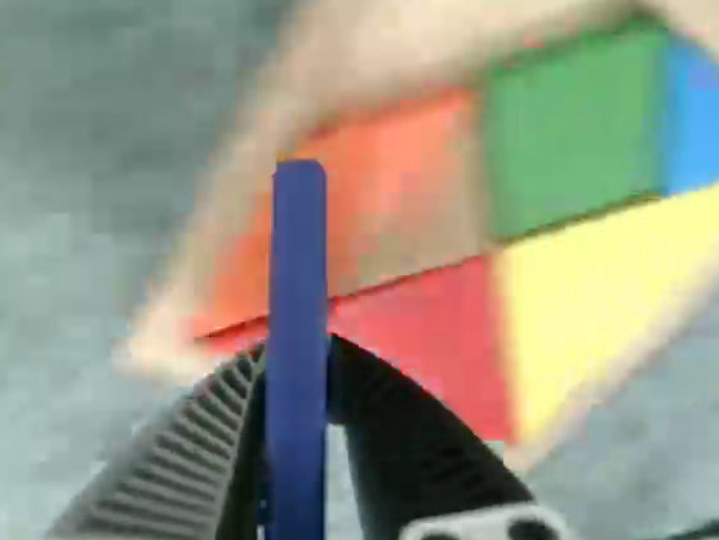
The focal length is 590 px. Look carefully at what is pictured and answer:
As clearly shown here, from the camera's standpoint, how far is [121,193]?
0.348 feet

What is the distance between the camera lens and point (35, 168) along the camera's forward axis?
3.82 inches

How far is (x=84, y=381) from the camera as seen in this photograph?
140 mm

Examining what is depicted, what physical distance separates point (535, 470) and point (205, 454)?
136mm

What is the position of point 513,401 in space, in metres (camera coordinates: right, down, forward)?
(0.038, 0.033, 0.148)

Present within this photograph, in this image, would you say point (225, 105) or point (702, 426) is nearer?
point (225, 105)

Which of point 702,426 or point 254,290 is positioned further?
point 702,426

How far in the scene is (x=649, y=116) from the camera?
0.109 meters

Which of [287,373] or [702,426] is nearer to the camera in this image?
[287,373]

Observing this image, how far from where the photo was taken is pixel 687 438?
199mm

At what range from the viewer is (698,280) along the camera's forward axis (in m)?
0.139

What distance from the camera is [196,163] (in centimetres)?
10.4

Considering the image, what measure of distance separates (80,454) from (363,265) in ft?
0.314

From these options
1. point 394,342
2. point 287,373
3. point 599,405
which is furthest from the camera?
point 599,405

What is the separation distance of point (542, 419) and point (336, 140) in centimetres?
9.7

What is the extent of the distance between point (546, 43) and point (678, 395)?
12.7 cm

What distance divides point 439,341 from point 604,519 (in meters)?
0.148

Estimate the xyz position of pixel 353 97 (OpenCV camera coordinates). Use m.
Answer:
(-0.001, -0.029, 0.099)

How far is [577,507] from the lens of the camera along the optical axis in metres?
0.216

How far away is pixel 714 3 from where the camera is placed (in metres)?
0.098

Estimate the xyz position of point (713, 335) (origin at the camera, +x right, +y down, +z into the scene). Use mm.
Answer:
(95, 17, 161)

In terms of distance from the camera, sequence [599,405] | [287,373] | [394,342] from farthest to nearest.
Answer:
1. [599,405]
2. [394,342]
3. [287,373]

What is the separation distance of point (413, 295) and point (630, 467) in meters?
0.133
